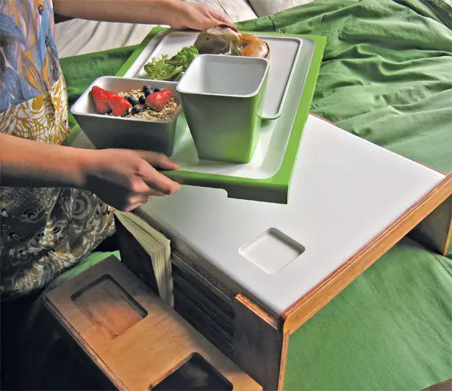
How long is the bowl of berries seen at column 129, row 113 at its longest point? 14.5 centimeters
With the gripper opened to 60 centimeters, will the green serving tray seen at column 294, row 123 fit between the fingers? yes
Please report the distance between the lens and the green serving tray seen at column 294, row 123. 104.0 centimeters
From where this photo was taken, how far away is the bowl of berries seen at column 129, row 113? 99.6 centimeters
